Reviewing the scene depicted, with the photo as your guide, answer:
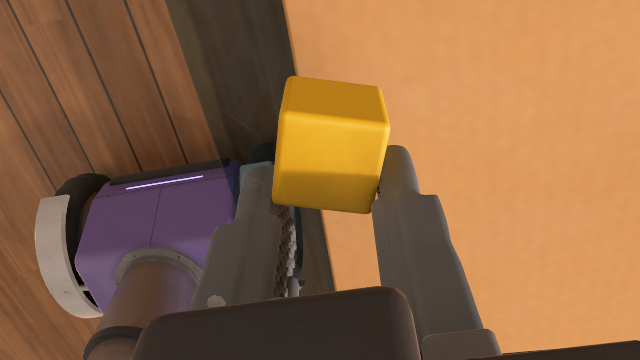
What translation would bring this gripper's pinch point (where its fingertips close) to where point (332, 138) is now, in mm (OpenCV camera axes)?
(-1, -14, -35)

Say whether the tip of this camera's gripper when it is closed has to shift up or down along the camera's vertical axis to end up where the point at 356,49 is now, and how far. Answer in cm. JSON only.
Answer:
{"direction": "up", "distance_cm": 6.6}

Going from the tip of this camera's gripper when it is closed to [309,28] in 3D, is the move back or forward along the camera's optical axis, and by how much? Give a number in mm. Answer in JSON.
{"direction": "forward", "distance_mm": 70}

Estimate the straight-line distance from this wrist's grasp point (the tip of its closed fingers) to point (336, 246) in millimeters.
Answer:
143

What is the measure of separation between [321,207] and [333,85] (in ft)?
0.114

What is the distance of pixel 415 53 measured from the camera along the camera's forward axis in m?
0.234

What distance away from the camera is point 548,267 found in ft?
0.992

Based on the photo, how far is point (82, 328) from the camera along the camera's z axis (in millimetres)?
1661

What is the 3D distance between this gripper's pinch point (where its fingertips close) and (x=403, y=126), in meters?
0.108

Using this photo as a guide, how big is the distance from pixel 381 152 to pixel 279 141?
26 millimetres

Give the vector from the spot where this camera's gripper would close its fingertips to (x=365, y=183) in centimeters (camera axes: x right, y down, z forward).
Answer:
(0.8, -0.3, -2.9)

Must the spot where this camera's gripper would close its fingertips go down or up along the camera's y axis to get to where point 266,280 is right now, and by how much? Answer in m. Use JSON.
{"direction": "down", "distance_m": 0.018}

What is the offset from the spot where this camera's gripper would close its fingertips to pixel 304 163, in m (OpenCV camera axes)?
(-0.008, -0.008, -0.031)

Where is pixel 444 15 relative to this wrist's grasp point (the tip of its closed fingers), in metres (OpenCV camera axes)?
(0.053, -0.079, 0.066)

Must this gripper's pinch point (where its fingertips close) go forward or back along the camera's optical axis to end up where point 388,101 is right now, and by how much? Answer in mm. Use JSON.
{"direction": "forward", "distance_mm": 89}

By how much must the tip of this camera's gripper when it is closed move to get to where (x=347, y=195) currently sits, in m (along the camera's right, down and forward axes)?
(0.003, 0.000, -0.027)

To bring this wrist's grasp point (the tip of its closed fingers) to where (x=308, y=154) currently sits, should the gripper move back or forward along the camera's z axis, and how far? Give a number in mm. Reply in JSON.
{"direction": "back", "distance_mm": 33}

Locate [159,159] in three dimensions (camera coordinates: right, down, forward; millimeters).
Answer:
(-427, -55, 1314)

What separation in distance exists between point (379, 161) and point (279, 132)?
27 millimetres

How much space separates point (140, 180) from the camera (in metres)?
1.160
